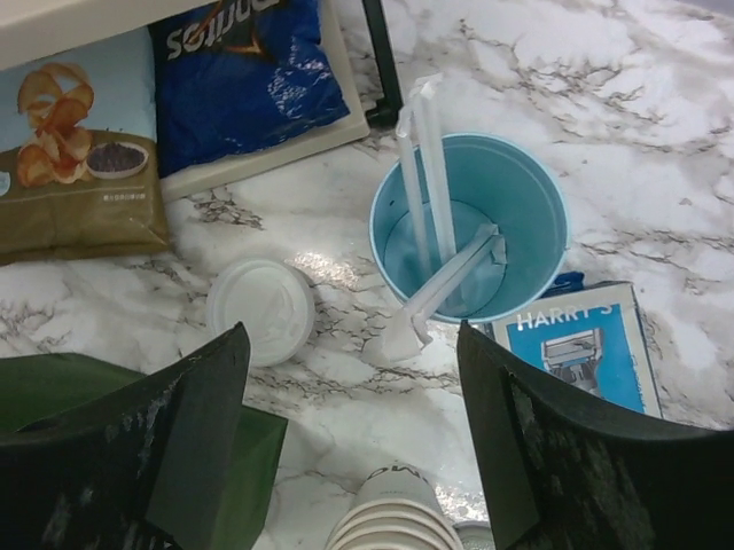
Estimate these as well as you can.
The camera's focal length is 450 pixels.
[request] How far back from the lens is the spot at pixel (635, 207)? Use mm. Return JSON.
[reply] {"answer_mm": 385}
[request] Guess how far the spot at pixel (418, 529) is from the lens. Use mm. Return JSON.
[reply] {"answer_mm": 253}
[request] The spot at pixel (366, 141) is how far from the camera? Use mm. Return JSON.
[reply] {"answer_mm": 409}
[request] What distance separates the spot at pixel (313, 199) from the camera? Use mm. Return JSON.
[reply] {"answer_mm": 408}
[request] The spot at pixel (583, 174) or the spot at pixel (2, 380): which one is farther away from the camera? Return JSON.
[reply] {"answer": "spot at pixel (583, 174)"}
[request] What's the range from the camera to the spot at pixel (572, 499)? Use mm. Return JSON.
[reply] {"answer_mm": 66}
[request] What's the distance between the spot at pixel (572, 499) and the spot at pixel (366, 141)? Use mm. Return JSON.
[reply] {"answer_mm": 378}
